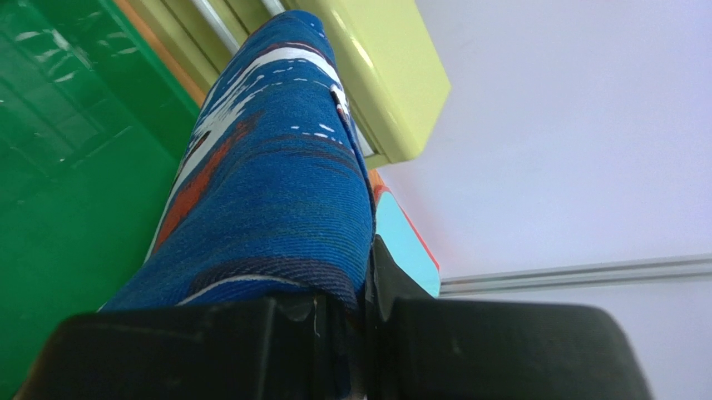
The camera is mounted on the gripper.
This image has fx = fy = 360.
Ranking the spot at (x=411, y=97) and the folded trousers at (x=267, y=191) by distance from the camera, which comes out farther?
the spot at (x=411, y=97)
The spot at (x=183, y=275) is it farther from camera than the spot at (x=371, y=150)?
no
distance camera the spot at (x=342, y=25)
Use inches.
11.5 in
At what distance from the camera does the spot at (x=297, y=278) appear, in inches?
3.1 in
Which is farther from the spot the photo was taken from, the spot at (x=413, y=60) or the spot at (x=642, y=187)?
the spot at (x=642, y=187)
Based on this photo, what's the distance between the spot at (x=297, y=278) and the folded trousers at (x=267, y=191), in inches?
1.4 in
